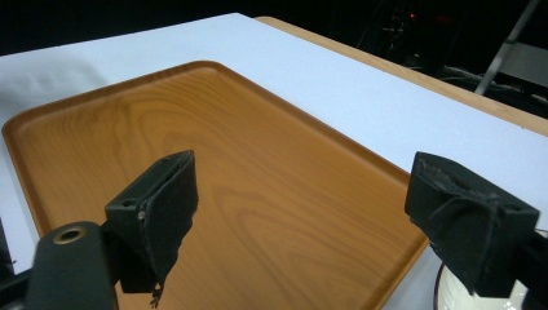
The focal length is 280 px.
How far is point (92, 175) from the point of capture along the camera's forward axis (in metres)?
0.26

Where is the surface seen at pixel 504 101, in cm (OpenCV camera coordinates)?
(133.7, -30.9, 161.1)

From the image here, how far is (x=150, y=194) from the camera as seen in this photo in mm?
69

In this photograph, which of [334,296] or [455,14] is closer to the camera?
[334,296]

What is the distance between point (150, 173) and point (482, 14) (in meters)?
2.16

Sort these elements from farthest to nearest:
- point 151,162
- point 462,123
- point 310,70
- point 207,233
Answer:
1. point 310,70
2. point 462,123
3. point 151,162
4. point 207,233

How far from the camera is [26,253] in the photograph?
200 mm

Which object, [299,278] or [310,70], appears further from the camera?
[310,70]

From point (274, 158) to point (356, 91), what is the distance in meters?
0.19

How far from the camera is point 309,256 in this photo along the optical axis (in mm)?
208

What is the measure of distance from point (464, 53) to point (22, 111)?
2.20 metres

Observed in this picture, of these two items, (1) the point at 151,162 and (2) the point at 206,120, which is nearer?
(1) the point at 151,162

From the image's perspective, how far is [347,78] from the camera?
437 mm

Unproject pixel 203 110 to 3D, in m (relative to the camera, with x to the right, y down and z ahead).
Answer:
(-0.086, -0.054, 0.346)

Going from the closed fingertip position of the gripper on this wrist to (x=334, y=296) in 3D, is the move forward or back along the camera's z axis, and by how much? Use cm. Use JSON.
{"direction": "forward", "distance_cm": 7.5}

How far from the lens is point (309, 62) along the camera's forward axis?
18.53 inches

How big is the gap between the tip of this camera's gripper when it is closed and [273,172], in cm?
15.9

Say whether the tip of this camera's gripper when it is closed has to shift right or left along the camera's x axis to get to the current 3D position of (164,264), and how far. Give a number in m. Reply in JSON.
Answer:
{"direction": "left", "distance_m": 0.037}

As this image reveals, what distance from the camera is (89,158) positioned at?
27.3cm

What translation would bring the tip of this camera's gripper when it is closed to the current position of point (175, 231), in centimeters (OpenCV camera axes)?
(-3.7, 1.5, -3.3)

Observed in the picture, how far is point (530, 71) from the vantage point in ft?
4.29

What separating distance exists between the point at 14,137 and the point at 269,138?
0.868ft

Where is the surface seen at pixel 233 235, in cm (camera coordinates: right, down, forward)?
(-3.1, 6.3, 21.8)

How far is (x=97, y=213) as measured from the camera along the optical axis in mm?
226

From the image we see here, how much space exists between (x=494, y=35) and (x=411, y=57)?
451 millimetres

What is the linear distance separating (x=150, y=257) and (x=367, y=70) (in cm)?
46.7

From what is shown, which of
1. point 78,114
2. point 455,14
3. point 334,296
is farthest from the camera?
point 455,14
